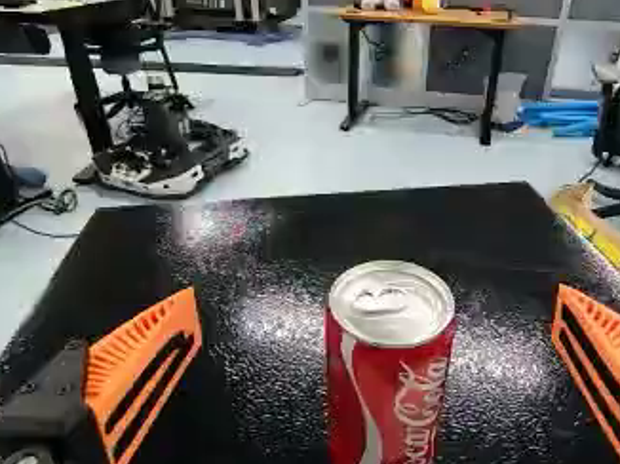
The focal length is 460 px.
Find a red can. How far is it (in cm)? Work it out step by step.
Pixel: (388, 316)
Endpoints: (328, 377), (445, 377)
Apparent size = 445 - 328 = 117 px
Actual size ~ 5.0 cm
Depth = focal length * actual size / apparent size = 460 * 5.0 / 117 = 19.7 cm
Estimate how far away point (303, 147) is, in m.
2.592
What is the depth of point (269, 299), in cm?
34.4
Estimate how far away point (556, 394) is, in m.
0.278
